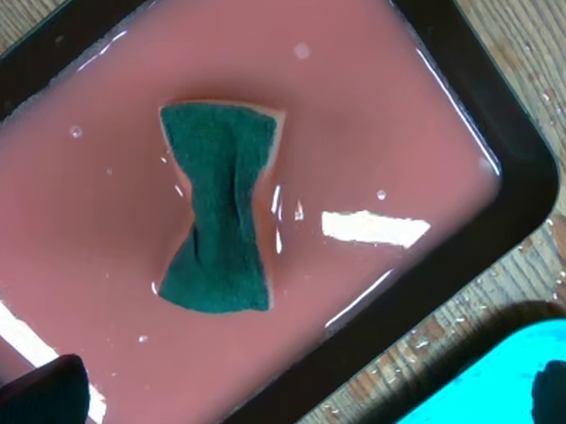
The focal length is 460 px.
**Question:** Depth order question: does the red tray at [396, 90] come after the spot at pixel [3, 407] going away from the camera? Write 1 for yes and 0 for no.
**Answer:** 1

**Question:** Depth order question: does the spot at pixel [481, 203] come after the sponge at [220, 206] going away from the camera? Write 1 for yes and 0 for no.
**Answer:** 1

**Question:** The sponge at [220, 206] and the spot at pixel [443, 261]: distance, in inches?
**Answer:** Somewhere around 4.3in.

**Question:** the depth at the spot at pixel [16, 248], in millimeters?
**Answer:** Somewhere near 216mm.

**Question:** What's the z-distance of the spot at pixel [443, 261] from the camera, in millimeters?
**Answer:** Depth: 218mm.

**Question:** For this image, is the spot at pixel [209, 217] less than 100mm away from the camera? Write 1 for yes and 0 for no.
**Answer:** 0

